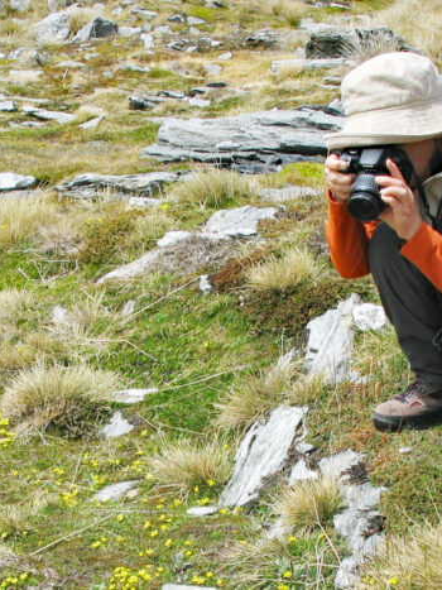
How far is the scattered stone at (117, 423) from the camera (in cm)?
432.0
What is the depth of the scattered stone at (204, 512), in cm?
338.5
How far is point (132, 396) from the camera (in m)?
4.55
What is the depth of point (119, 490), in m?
3.70
